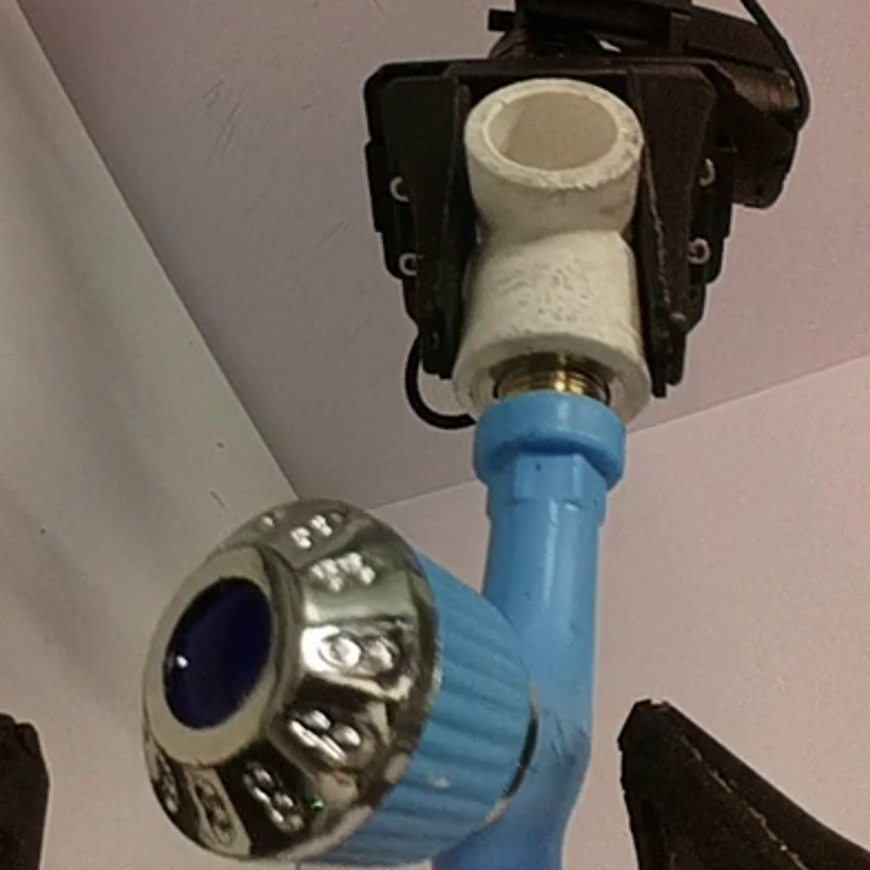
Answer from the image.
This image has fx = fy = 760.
Prompt: Scanning the image left to right, which of the white fitting at (552, 142) or the knob at (339, 713) would the arm reach last?
Response: The white fitting.

Prompt: Suppose the knob at (339, 713) and the white fitting at (552, 142) traded spots. Would the knob at (339, 713) then be nearer the camera than the white fitting at (552, 142)?
Response: No.

Prompt: With y growing downward, would a filter keeping objects whose y is greater than the y of the white fitting at (552, 142) keep the knob at (339, 713)?
Response: Yes.

Prompt: From the camera's angle, does the knob at (339, 713) head right if it's pushed away from the white fitting at (552, 142)?
Response: No.

Prompt: Is it correct to say that the knob at (339, 713) sits farther from the camera than the white fitting at (552, 142)?
Response: No.

